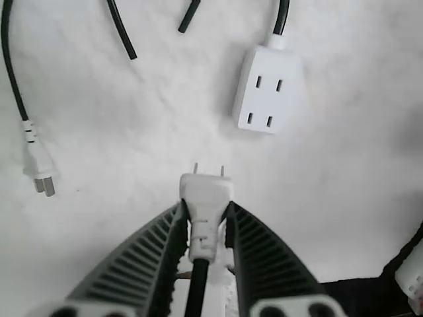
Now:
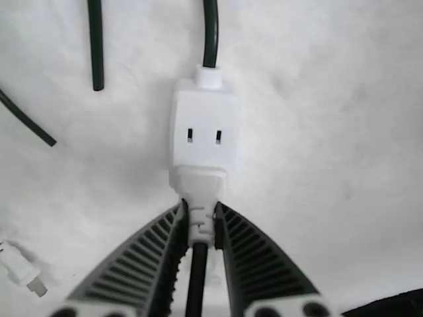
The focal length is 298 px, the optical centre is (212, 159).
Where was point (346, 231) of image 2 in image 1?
[313, 209]
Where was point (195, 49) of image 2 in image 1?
[260, 28]
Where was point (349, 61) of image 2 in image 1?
[350, 70]
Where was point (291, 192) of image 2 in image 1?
[285, 161]
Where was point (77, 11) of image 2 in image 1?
out of view
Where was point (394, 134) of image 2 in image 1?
[365, 134]
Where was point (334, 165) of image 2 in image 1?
[320, 147]
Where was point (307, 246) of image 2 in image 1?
[281, 215]
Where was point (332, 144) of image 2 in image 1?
[324, 129]
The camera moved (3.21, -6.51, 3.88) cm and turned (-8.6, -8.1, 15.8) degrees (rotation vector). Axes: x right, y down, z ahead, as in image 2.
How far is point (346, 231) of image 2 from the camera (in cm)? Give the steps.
In image 1: (313, 209)
Lens distortion: small
Corrected for the turn = (313, 209) rotated by (8.6, 8.1, -15.8) degrees = (366, 129)
Shift in y = 129 − 231 = -102 px
Pixels from centre = 129 − 159 = -30 px
Depth = (focal length × move down − pixels from centre × move ahead) / shift = (298 × (-6.51) − (-30) × 3.88) / (-102) = (-1939.98 − (-116.4)) / (-102) = -1823.58 / (-102) = 17.9 cm
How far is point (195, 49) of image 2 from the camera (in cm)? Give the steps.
In image 1: (260, 28)
Lens distortion: small
Corrected for the turn = (260, 28) rotated by (8.6, 8.1, -15.8) degrees = (261, -49)
Shift in y = -49 − 49 = -98 px
Pixels from centre = -49 − 159 = -208 px
Depth = (focal length × move down − pixels from centre × move ahead) / shift = (298 × (-6.51) − (-208) × 3.88) / (-98) = (-1939.98 − (-807.04)) / (-98) = -1132.94 / (-98) = 11.6 cm
